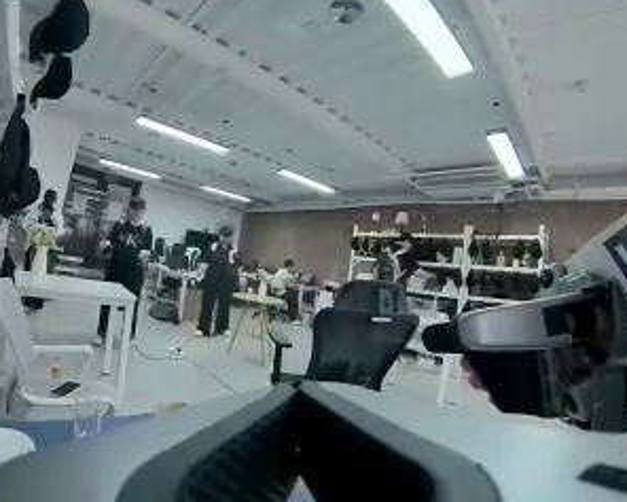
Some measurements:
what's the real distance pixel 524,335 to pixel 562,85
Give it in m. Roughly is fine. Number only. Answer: 3.19
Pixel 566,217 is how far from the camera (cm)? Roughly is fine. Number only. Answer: 373
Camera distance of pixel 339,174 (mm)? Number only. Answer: 5063
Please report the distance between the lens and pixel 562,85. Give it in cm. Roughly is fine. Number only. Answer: 219
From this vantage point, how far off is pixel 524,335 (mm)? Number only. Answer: 188
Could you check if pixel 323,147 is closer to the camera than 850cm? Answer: Yes.
